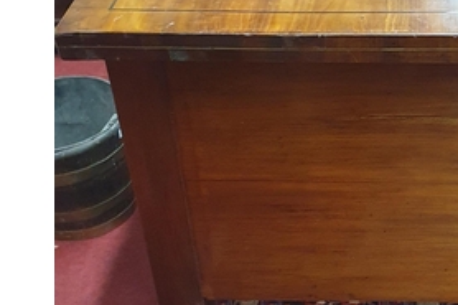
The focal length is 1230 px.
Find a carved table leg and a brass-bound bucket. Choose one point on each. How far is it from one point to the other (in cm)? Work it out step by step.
Carved table leg: pixel (175, 259), depth ≈ 193.2 cm
Brass-bound bucket: pixel (89, 160), depth ≈ 287.8 cm
Gap across the image ≈ 35.3 cm
Depth gap = 287.8 − 193.2 = 94.6 cm
Straight-line distance = √(gap across the image² + depth gap²) = √(35.3² + 94.6²) = 101.0 cm
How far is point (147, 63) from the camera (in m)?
1.731
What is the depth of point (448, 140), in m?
1.798
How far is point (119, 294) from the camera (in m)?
2.814
